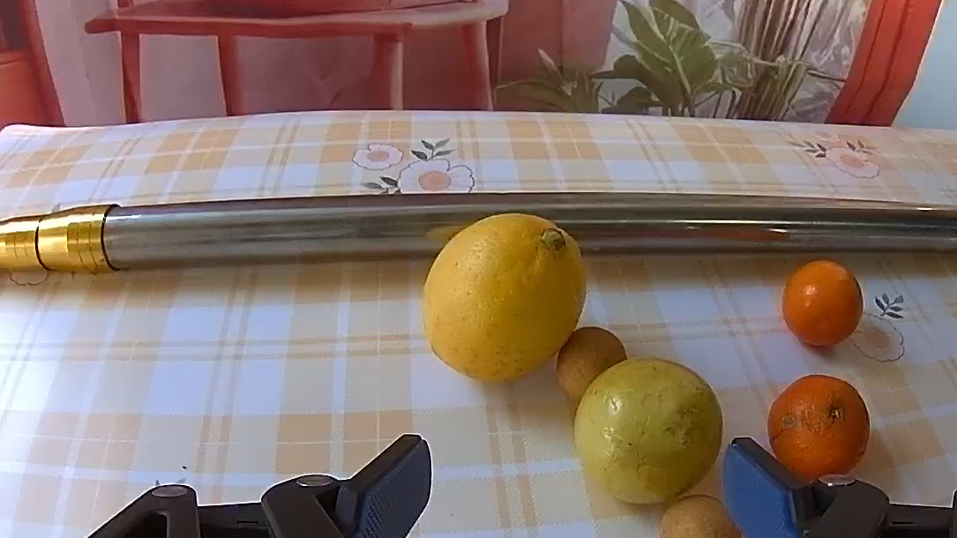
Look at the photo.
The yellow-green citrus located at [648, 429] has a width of 5 cm.
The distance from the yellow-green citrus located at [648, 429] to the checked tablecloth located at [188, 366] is 18 cm.
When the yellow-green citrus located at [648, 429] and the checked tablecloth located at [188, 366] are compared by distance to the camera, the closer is the yellow-green citrus.
